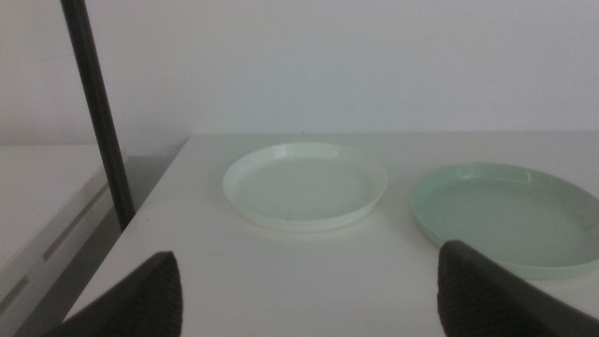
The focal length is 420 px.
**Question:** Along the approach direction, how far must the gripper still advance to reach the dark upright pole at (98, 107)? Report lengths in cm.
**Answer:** Looks like 31.3 cm.

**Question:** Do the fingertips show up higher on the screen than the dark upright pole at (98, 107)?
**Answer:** No.

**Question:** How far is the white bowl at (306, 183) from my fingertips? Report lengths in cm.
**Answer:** Around 40.2 cm, I'd say.

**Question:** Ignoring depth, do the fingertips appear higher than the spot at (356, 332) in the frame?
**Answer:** Yes.

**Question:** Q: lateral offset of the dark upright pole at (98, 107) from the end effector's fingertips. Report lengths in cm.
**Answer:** Roughly 20.1 cm left.

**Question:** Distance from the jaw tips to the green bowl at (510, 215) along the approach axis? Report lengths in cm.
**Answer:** I'd say 30.7 cm.

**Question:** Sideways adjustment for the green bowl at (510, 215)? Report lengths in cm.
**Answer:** 22.2 cm right, more or less.

